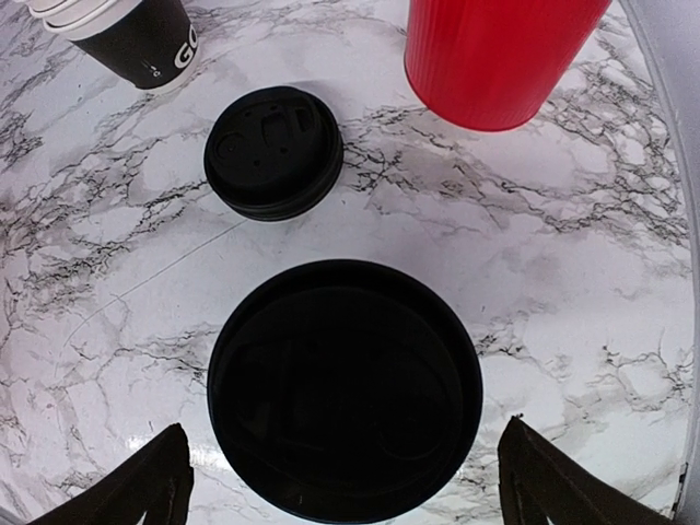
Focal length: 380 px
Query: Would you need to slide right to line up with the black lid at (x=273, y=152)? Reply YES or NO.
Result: NO.
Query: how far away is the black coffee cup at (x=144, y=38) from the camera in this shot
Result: 0.192 m.
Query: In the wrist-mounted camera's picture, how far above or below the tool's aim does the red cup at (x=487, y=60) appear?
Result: 0.106 m up.
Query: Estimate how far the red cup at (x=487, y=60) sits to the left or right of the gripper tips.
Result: 0.072 m right.
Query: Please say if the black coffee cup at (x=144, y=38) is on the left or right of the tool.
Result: Left.
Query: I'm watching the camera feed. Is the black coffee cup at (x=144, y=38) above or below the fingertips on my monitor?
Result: Above.
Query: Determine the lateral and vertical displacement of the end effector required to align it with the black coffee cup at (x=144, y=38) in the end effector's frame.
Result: 0.127 m left; 0.131 m up.
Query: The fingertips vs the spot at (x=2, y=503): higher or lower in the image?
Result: Higher.
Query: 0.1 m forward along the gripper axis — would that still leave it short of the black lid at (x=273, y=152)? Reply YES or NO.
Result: YES.
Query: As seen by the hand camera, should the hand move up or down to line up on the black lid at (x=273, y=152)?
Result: Up.
